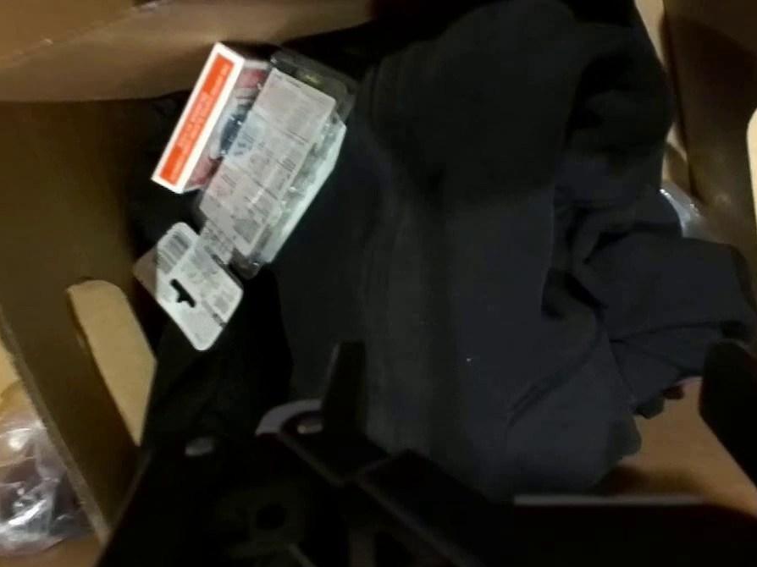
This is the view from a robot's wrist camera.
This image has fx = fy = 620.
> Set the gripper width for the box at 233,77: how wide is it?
0.036 metres
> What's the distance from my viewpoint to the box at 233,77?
0.355 metres
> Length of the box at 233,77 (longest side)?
0.090 metres
